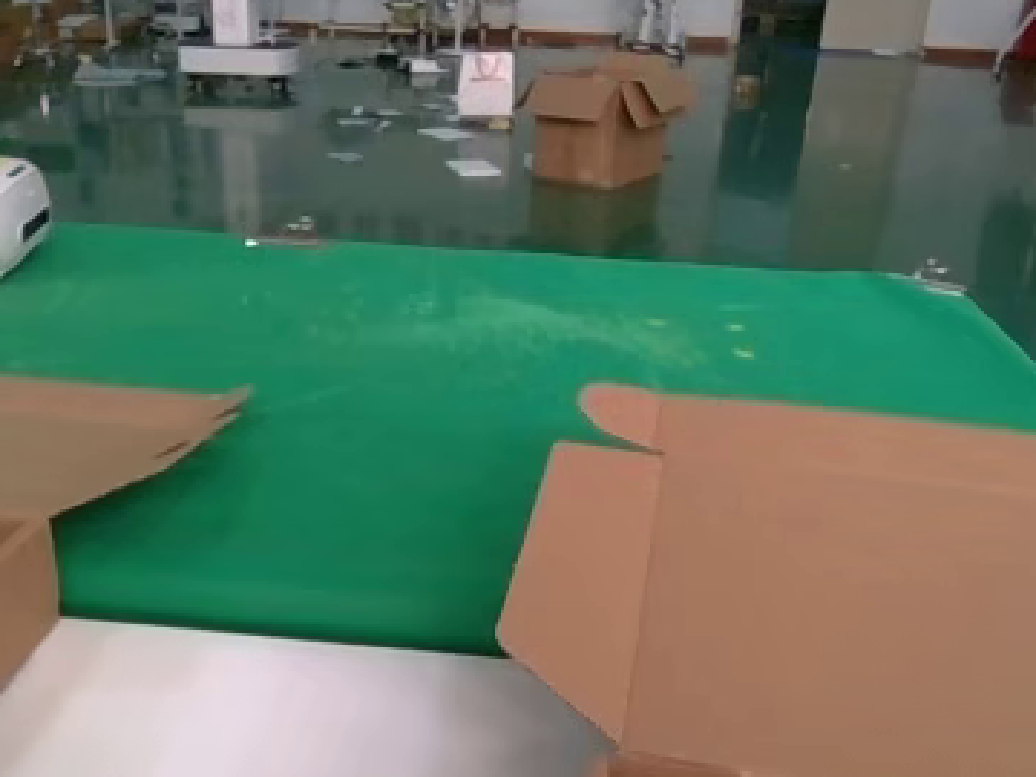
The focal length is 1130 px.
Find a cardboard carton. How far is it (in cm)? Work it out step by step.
Pixel: (605, 113)
Endpoints: (605, 60), (621, 186)
Span in pixels = √((621 − 605)² + (186 − 60)²) = 127 px
True span ≈ 38.4 cm
Distance = focal length × true span / span in pixels = 1130 × 38.4 / 127 = 341.7 cm
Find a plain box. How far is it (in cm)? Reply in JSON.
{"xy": [936, 674], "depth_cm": 37.1}
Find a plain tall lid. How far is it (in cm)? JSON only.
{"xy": [4, 444], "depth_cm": 58.2}
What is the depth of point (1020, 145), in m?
4.548
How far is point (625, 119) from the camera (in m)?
3.549
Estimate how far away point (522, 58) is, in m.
5.257
